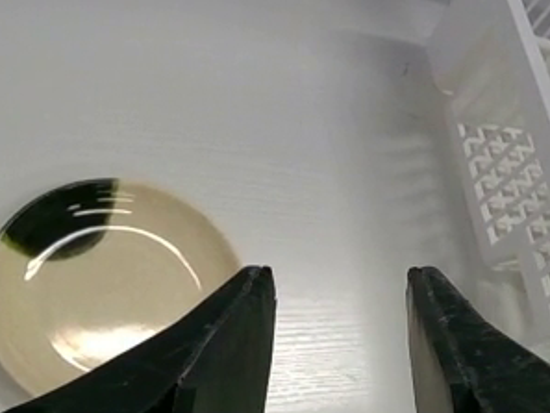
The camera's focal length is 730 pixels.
> For point (x=393, y=36) and the cream plate at (x=102, y=282), how much farther from the camera is the first?
1: 4.2 inches 2: 8.8 inches 3: 18.5 inches 4: 38.9 inches
2
> Along the viewing direction, how far away is point (x=73, y=262)?
1: 17.3 inches 2: 30.6 inches
1
> Relative to the camera, is point (x=360, y=350) farther off than point (x=478, y=19)?
1: No 2: Yes
1
> If I'm looking through this camera, how far away is point (x=191, y=63)?
1: 21.6 inches 2: 10.4 inches
1
> Depth to point (x=112, y=76), please.
1: 20.3 inches 2: 13.0 inches
1
> Please estimate how far point (x=191, y=63) lies from the cream plate at (x=102, y=282).
1: 33.9 inches 2: 15.9 inches 3: 7.5 inches
3
> Distance of point (x=212, y=254) from the lens?
1: 9.9 inches 2: 18.7 inches 3: 5.2 inches
2
